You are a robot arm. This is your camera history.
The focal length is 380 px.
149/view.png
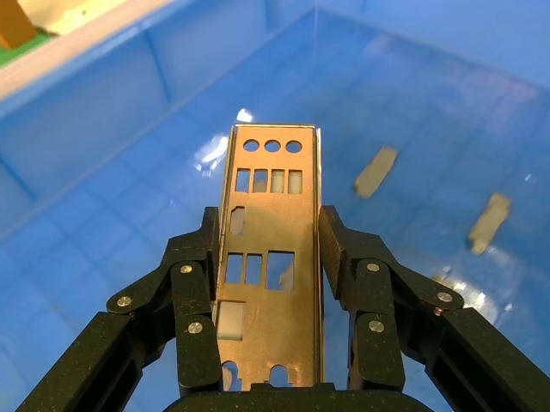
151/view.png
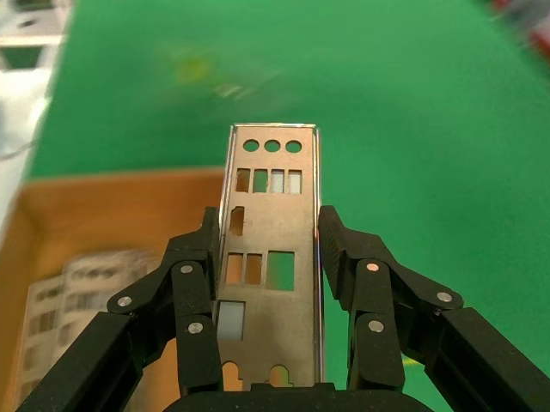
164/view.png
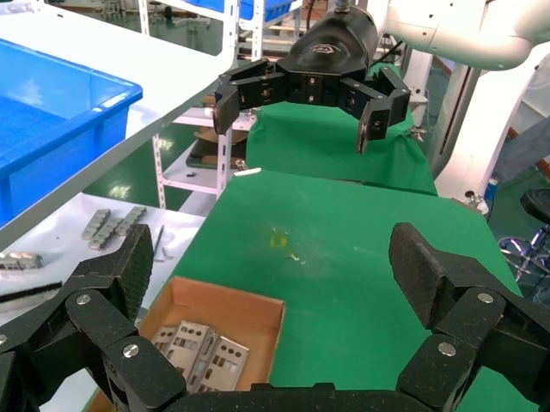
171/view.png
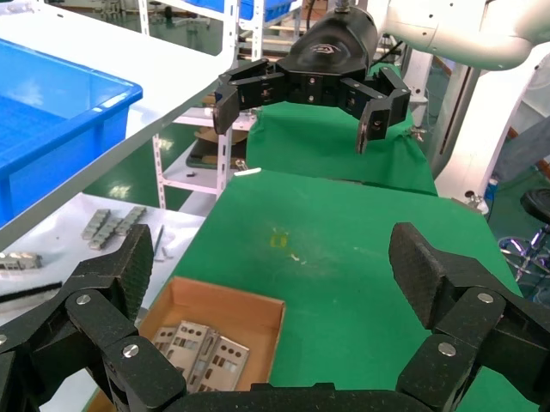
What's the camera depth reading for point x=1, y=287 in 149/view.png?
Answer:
about 205 millimeters
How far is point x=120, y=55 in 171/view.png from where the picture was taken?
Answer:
about 693 millimeters
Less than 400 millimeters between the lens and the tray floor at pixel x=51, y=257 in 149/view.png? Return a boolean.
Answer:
true
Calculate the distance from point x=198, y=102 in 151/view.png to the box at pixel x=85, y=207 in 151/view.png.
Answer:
about 168 millimeters
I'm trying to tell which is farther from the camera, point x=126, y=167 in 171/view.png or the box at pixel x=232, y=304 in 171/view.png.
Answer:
point x=126, y=167 in 171/view.png
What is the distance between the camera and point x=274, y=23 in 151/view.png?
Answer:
about 500 millimeters
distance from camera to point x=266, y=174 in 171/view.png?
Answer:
about 967 millimeters
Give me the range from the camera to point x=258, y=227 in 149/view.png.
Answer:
about 168 millimeters
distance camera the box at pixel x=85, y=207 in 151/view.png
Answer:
about 309 millimeters
